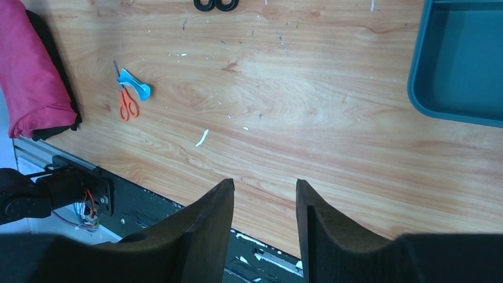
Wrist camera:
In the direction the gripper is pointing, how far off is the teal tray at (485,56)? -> Estimated 0.10 m.
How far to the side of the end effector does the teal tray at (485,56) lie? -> 0.16 m right, roughly.
